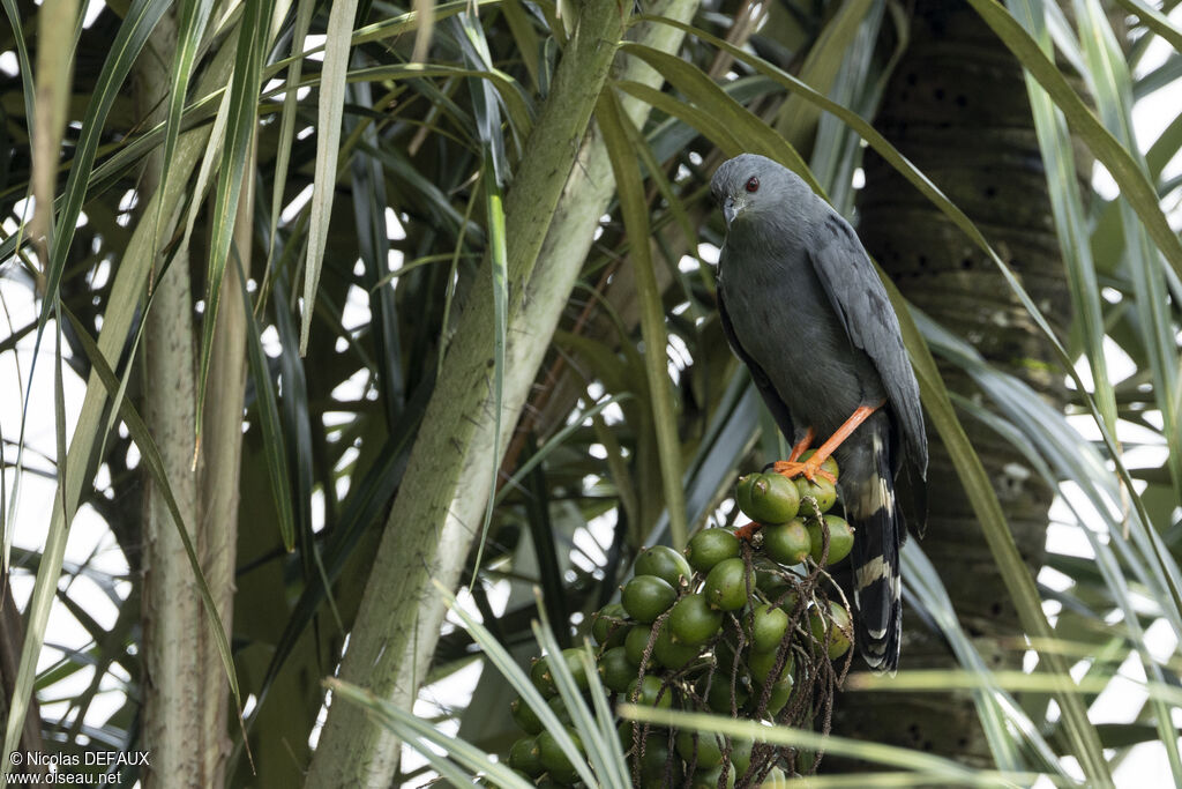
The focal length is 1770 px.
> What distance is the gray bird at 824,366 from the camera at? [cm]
142.8cm
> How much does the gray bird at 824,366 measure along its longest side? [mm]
430mm
